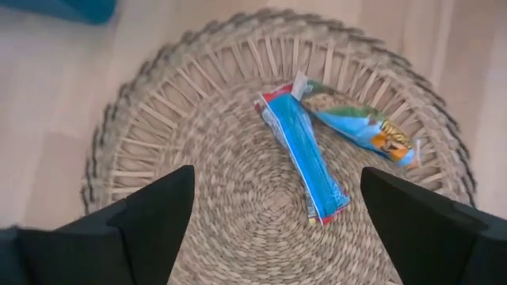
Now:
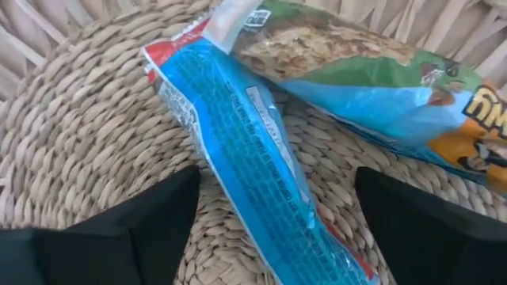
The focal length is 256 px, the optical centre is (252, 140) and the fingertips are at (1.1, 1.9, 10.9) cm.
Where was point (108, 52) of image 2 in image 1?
[237, 94]
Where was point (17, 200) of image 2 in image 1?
[184, 157]
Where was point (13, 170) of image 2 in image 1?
[185, 143]
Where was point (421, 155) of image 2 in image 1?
[367, 146]
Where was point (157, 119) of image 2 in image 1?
[255, 125]
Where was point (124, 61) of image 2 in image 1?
[244, 98]
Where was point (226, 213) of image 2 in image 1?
[281, 170]
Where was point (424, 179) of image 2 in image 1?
[371, 161]
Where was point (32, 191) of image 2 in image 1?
[192, 153]
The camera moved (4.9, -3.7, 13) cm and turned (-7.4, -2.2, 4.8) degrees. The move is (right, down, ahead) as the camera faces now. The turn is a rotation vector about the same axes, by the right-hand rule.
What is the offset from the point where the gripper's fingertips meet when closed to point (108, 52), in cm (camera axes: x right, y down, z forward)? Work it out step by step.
Same point in image 1: (237, 94)
Lens distortion: small
Without the rotation = (237, 94) rotated by (7.4, 2.2, -4.8) degrees = (241, 60)
Disparity in x = 241 - 108 = 133 px
Pixels from centre = 241 - 252 = -11 px
Depth = (focal length * move right - pixels from centre * move ahead) / disparity = (256 * 4.9 - (-11) * 13) / 133 = (1254.4 - (-143)) / 133 = 1397.4 / 133 = 10.5 cm
Right of the camera = (x - centre x) * depth / focal length = (108 - 252) * 10.5 / 256 = -5.9 cm
Down from the camera = (y - centre y) * depth / focal length = (52 - 140) * 10.5 / 256 = -3.6 cm
From the fingertips = (right, down, depth) - fingertips = (-5.9, -3.6, 10.5) - (1.1, 1.9, 10.9) = (-7.0, -5.5, -0.4) cm
Between the fingers? no
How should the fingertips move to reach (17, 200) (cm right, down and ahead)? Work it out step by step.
Same point in image 1: (184, 157)
Lens distortion: small
Without the rotation = (184, 157) rotated by (7.4, 2.2, -4.8) degrees = (195, 129)
Disparity in x = 195 - 17 = 178 px
Pixels from centre = 195 - 252 = -57 px
Depth = (focal length * move right - pixels from centre * move ahead) / disparity = (256 * 4.9 - (-57) * 13) / 178 = (1254.4 - (-741)) / 178 = 1995.4 / 178 = 11.2 cm
Right of the camera ~ -10.5 cm
Down from the camera ~ 2.7 cm
From the fingertips = (right, down, depth) - fingertips = (-10.5, 2.7, 11.2) - (1.1, 1.9, 10.9) = (-11.6, 0.8, 0.3) cm
Between the fingers? no
